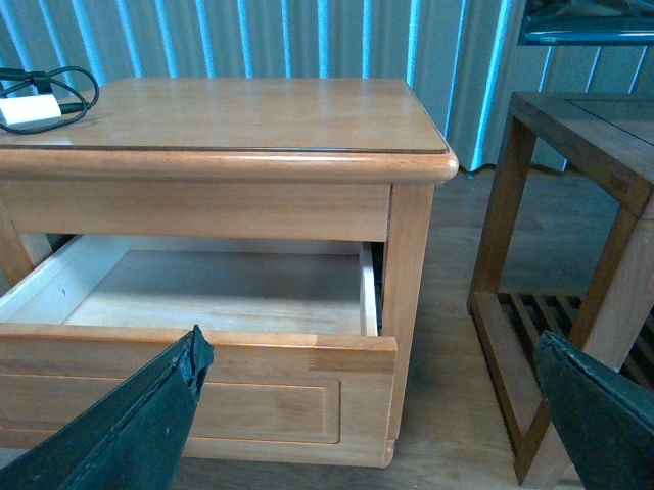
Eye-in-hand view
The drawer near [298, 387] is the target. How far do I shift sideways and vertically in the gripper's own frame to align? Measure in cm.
left 3.0 cm / down 16.7 cm
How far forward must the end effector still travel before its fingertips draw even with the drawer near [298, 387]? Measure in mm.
132 mm
